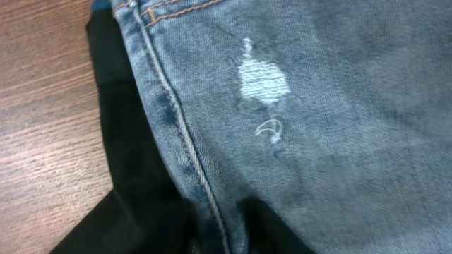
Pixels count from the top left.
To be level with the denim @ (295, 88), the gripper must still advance 24 millimeters.
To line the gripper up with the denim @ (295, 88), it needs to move 31 millimeters to the right.
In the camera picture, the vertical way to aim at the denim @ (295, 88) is up.
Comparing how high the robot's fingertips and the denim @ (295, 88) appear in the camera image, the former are lower.
